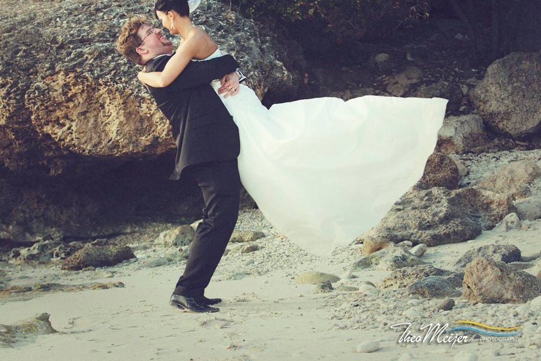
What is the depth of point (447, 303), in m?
7.370
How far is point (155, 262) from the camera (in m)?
12.142
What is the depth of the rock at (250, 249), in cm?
1218.8
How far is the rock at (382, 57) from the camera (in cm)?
1862.7
